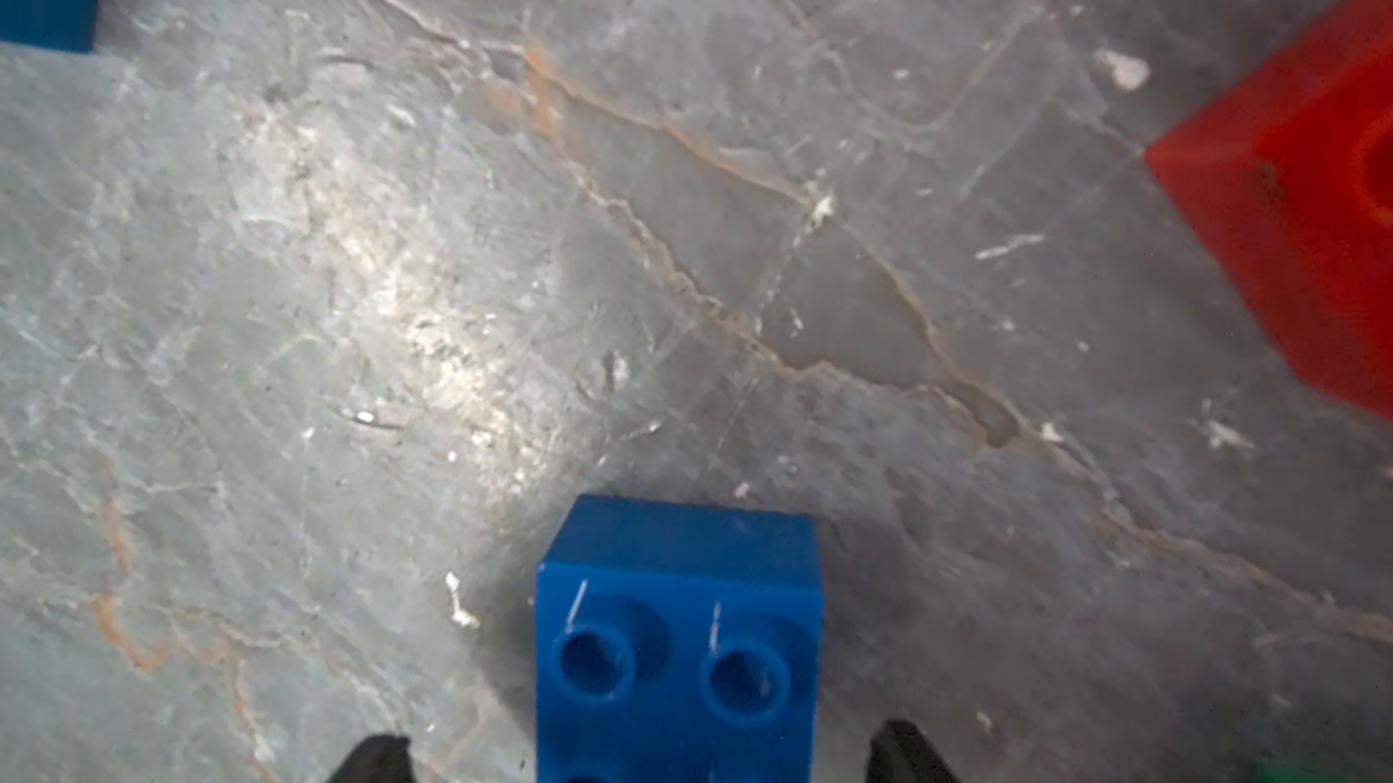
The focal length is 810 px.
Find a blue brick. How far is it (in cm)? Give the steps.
Location: (676, 592)
Endpoints: (537, 670), (815, 692)
Apparent span = √((815 − 537)² + (692 − 670)²) = 279 px
Physical span ≈ 3.0 cm
Distance = focal length × physical span / apparent span = 810 × 3.0 / 279 = 8.7 cm
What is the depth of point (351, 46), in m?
0.102
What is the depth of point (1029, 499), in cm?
9.8
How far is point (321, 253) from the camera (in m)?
0.108
